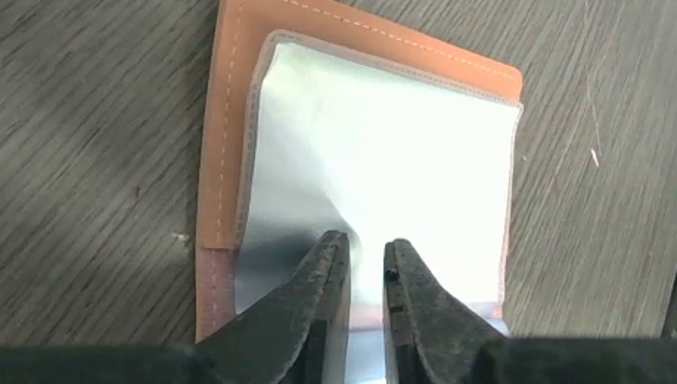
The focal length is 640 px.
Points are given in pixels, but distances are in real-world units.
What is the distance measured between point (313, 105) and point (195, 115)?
0.03 meters

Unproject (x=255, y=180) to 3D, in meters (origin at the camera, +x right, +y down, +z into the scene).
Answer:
(-0.018, -0.002, 0.140)

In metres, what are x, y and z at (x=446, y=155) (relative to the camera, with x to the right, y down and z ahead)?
(0.032, -0.011, 0.185)

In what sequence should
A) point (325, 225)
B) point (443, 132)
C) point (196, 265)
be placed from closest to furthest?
point (196, 265) → point (325, 225) → point (443, 132)

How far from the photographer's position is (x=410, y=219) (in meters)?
0.17

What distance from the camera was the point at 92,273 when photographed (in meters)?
0.12

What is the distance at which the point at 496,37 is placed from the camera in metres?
0.21

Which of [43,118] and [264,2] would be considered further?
[264,2]

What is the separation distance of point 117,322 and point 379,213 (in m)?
0.07

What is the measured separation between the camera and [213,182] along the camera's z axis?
5.27 inches

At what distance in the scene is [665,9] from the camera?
322 millimetres

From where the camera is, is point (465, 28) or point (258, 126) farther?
point (465, 28)

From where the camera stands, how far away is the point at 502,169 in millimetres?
205

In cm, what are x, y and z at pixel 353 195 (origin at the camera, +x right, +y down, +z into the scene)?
(0.4, 0.1, 15.9)

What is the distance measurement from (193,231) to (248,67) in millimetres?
37

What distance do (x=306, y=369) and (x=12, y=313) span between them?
0.06 m

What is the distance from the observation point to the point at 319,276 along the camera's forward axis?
11.3 centimetres

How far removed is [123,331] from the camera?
120 millimetres

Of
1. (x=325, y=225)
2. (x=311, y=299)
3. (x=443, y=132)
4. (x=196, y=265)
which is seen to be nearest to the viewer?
(x=311, y=299)

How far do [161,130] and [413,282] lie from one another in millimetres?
58

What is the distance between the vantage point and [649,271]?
284 millimetres

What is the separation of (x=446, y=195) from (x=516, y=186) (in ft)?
0.13

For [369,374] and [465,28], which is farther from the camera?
[465,28]
